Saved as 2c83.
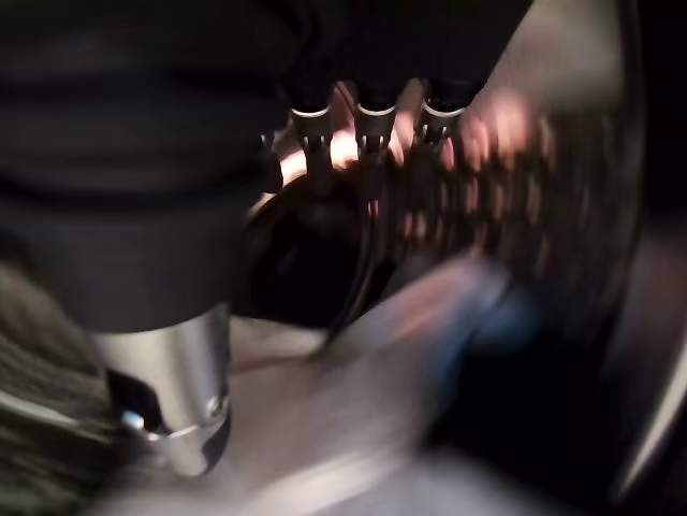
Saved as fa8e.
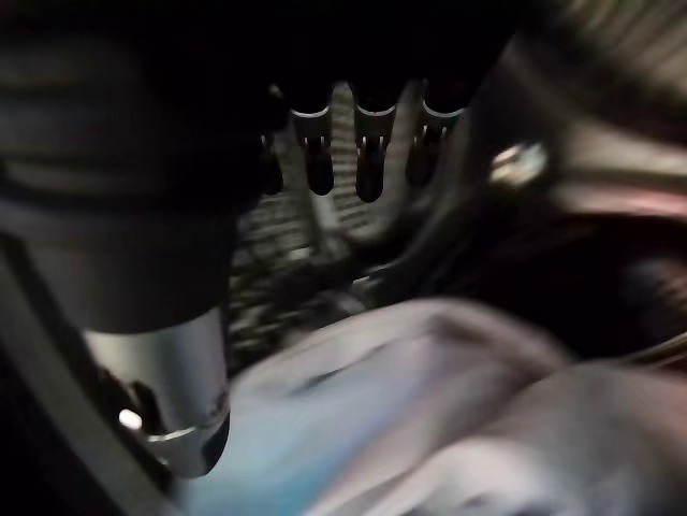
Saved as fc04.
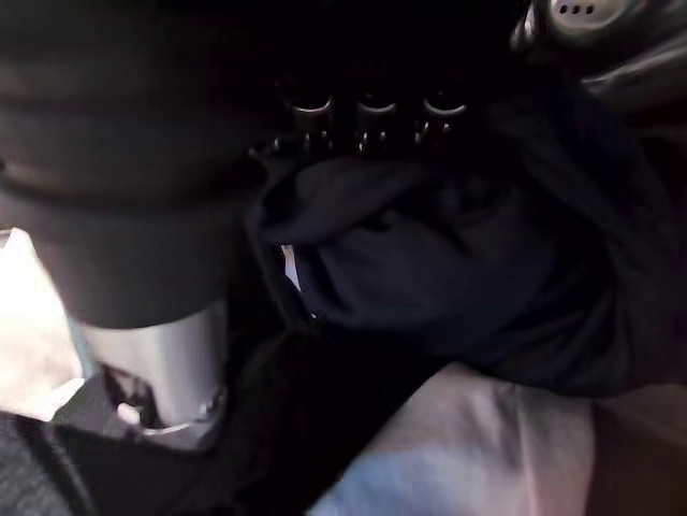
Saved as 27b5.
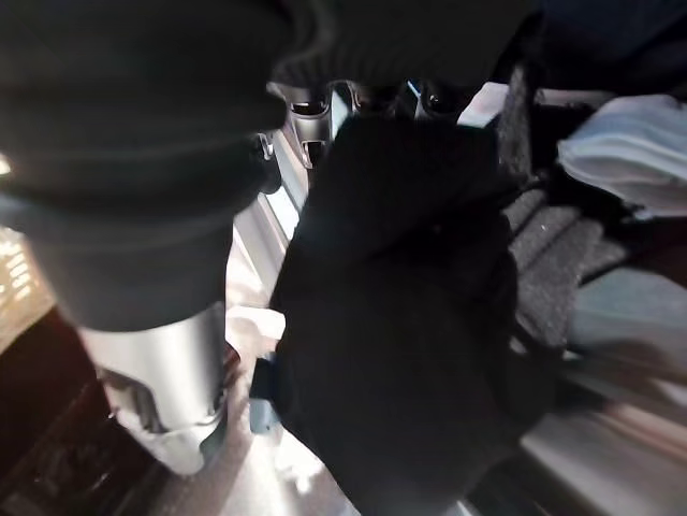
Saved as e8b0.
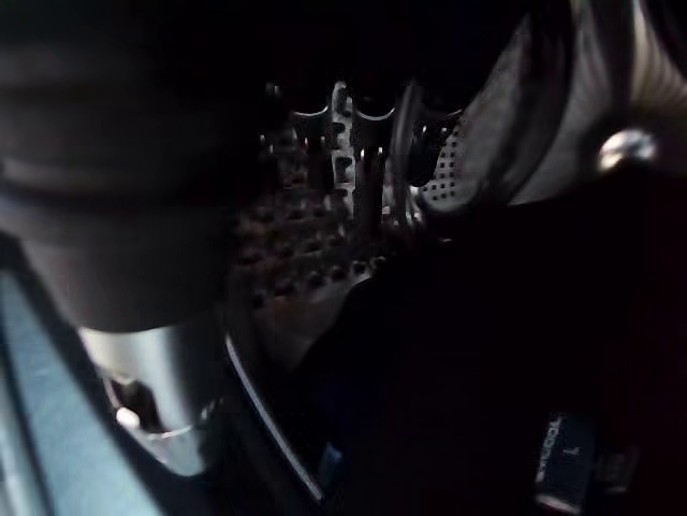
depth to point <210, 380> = 0.080 m
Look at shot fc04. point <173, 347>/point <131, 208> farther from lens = point <173, 347>
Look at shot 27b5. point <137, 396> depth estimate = 0.079 m
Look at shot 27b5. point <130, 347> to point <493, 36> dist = 0.098 m
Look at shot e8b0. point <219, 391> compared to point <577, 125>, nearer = point <219, 391>
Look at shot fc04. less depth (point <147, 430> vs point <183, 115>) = point <183, 115>
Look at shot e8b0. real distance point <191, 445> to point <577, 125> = 0.165 m
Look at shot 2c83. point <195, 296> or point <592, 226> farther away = point <592, 226>
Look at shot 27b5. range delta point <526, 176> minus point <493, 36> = 0.047 m
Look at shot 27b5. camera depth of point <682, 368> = 0.139 m
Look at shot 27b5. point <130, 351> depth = 0.073 m
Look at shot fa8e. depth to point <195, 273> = 0.062 m
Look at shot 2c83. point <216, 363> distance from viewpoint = 0.077 m
